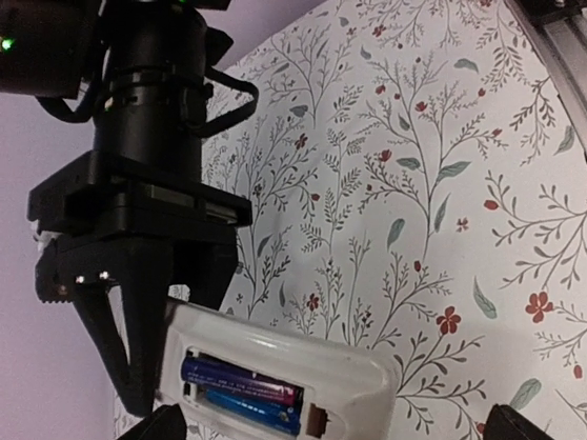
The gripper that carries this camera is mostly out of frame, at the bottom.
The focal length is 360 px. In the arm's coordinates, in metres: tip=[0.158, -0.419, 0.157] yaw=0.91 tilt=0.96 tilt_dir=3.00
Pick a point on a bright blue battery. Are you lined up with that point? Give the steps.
Bright blue battery: at (281, 418)
Spot straight below the gripper: (357, 428)
Gap right in the image ≈ -0.027 m
Gap up in the image ≈ 0.002 m
Image right, in the arm's axes = (cos(yaw), sin(yaw)) = (cos(0.91), sin(0.91)) = (0.614, 0.790)
Image up, in the arm's axes = (-sin(yaw), cos(yaw)) = (-0.790, 0.614)
Move = gap right × image right + gap up × image up = -0.027 × (0.614, 0.790) + 0.002 × (-0.790, 0.614) = (-0.018, -0.020) m
Goal = tip + move = (0.158, -0.419) + (-0.018, -0.020) = (0.140, -0.439) m
Distance to move = √((-0.018)² + (-0.020)²) = 0.027 m
Lined up (within 0.02 m)? 0.027 ≥ 0.02, so no
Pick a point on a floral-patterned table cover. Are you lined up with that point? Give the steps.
Floral-patterned table cover: at (428, 232)
Spot straight below the gripper: (357, 428)
Gap right in the image ≈ -0.023 m (measured in the arm's xy plane; from this camera angle, the point appears right of the landing spot)
Gap up in the image ≈ 0.120 m
Image right, in the arm's axes = (cos(yaw), sin(yaw)) = (cos(0.91), sin(0.91)) = (0.614, 0.790)
Image up, in the arm's axes = (-sin(yaw), cos(yaw)) = (-0.790, 0.614)
Move = gap right × image right + gap up × image up = -0.023 × (0.614, 0.790) + 0.120 × (-0.790, 0.614) = (-0.109, 0.056) m
Goal = tip + move = (0.158, -0.419) + (-0.109, 0.056) = (0.049, -0.363) m
Distance to move = √((-0.109)² + 0.056²) = 0.123 m
Lined up (within 0.02 m)? 0.123 ≥ 0.02, so no
